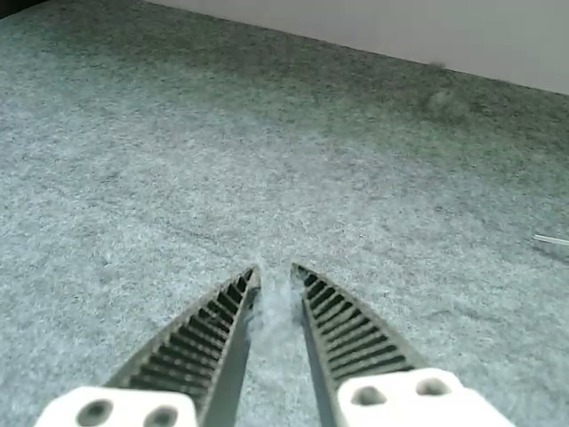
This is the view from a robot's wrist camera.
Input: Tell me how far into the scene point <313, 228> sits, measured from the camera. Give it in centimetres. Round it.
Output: 26 centimetres
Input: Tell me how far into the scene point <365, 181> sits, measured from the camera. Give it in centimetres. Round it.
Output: 29 centimetres
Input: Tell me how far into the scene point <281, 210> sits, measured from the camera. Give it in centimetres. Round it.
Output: 27 centimetres
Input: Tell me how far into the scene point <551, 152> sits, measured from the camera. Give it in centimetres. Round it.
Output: 33 centimetres
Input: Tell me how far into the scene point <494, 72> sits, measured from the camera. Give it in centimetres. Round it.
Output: 40 centimetres
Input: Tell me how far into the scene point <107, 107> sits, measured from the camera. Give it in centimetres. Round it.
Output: 34 centimetres
